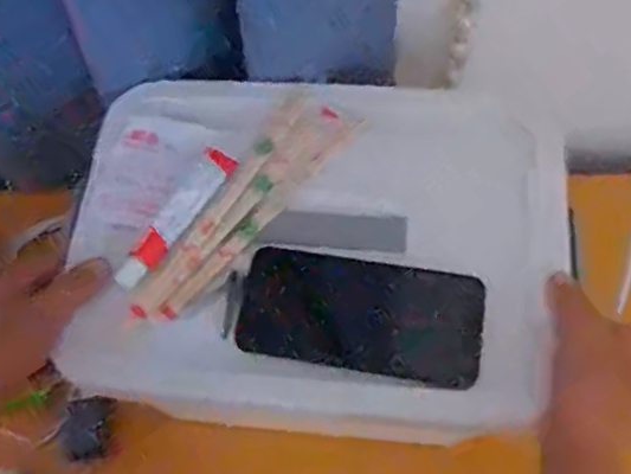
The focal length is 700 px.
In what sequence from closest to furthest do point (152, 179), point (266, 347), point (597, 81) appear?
1. point (266, 347)
2. point (152, 179)
3. point (597, 81)

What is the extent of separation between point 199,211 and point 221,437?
0.689ft

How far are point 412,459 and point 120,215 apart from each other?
287 millimetres

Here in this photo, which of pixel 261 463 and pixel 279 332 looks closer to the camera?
pixel 279 332

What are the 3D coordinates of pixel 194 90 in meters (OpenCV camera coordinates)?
(-0.089, -0.107, 0.508)

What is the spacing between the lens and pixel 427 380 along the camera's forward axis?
1.349 ft

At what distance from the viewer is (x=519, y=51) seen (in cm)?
54.3

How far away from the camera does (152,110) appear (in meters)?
0.504

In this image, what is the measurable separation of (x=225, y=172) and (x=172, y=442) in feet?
0.777

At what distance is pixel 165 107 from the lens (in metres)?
0.504

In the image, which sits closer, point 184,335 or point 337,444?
point 184,335

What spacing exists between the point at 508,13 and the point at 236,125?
21.9 centimetres

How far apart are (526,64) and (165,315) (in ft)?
1.109

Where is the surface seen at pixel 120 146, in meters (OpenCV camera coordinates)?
(-0.140, -0.065, 0.495)

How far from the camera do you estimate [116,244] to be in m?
0.452

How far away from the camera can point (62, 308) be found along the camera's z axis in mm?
435

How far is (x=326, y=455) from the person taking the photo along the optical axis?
554mm

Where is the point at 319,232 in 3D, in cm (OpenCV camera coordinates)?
(0.2, -0.3, 45.9)

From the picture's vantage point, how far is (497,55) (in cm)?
54.5

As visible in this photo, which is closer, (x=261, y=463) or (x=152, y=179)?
(x=152, y=179)

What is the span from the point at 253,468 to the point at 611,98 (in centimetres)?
40.8

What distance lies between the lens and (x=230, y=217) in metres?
0.459

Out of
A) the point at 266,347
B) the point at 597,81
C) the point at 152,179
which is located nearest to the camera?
the point at 266,347
